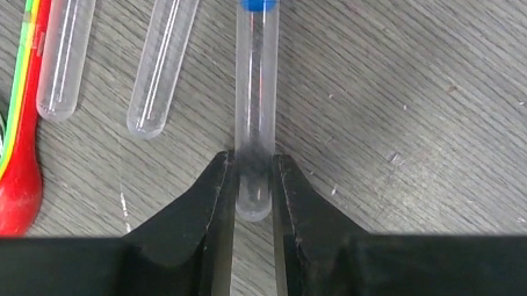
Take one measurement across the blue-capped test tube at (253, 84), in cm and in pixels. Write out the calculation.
Actual size ≈ 1.3 cm
Endpoints: (236, 84), (275, 85)
Apparent size = √((275 − 236)² + (85 − 84)²) = 39 px
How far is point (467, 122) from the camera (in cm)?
14.4
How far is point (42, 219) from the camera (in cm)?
16.4
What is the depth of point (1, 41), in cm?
15.3
